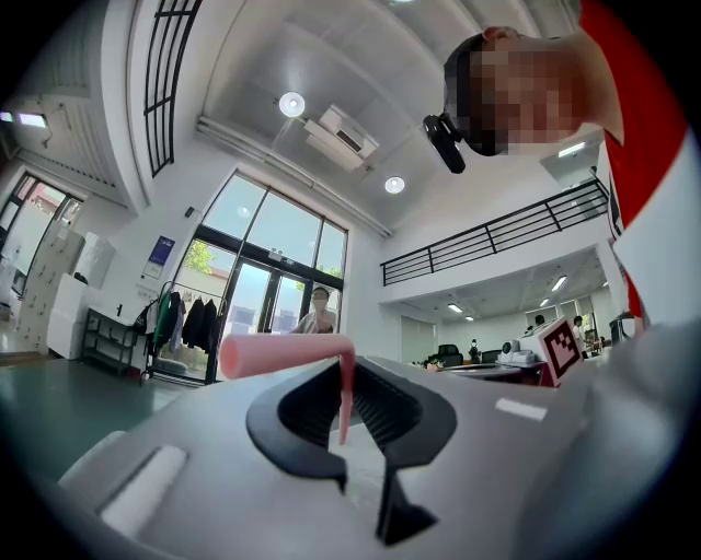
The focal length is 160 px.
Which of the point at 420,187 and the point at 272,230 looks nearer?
the point at 272,230

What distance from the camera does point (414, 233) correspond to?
4.666 metres

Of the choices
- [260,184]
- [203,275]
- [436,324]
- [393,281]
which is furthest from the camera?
[436,324]

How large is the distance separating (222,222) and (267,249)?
1064mm

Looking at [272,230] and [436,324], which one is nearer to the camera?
[272,230]

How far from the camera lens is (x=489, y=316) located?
550.2 centimetres

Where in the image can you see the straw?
(285,356)

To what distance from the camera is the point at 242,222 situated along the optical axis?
2988mm

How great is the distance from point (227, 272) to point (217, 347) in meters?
1.313

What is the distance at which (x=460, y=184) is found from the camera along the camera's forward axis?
12.506 feet

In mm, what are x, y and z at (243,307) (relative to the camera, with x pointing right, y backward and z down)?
(-1901, -2725, 561)

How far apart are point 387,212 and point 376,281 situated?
106.77 inches

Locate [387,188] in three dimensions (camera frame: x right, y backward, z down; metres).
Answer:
(1.056, -4.003, -2.359)

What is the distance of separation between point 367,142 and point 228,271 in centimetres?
399.8

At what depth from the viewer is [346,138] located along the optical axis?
2657 mm

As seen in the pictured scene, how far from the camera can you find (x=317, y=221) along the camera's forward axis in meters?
4.420

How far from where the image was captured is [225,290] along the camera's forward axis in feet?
8.217

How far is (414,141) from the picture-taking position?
3.544 metres
